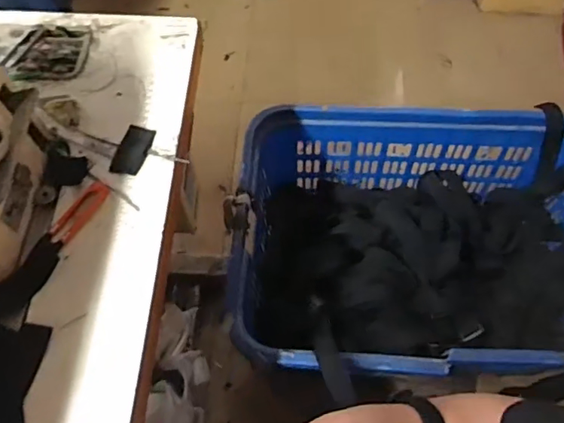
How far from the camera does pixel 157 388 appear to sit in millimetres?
603

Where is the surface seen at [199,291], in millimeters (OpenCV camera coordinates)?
(-183, 178, 1186)

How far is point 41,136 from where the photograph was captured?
554 mm

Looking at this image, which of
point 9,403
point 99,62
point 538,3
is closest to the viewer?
point 9,403

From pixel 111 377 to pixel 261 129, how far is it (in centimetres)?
50.0

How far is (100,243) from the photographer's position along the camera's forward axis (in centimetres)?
51.6

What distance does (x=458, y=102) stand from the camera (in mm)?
1541

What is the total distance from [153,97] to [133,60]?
2.43 inches

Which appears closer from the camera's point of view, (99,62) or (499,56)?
(99,62)

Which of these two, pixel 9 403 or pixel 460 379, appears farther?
pixel 460 379

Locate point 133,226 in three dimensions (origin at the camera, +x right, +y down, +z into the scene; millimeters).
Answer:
(-145, 14, 527)

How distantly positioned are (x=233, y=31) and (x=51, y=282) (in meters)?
1.265

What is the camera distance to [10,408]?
44.8cm

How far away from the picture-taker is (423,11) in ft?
5.177

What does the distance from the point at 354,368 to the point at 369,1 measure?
1252 mm

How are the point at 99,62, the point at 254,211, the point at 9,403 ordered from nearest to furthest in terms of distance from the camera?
1. the point at 9,403
2. the point at 99,62
3. the point at 254,211

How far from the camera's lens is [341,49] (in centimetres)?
152.2

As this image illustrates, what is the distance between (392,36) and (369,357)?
3.757ft

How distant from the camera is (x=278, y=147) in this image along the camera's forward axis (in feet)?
2.957

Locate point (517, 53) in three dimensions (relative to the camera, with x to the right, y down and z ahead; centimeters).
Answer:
(69.3, -46.6, 147.3)

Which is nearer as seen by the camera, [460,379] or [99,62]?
[99,62]

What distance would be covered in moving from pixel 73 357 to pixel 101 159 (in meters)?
0.202

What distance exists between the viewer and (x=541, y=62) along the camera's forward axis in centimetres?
144.0
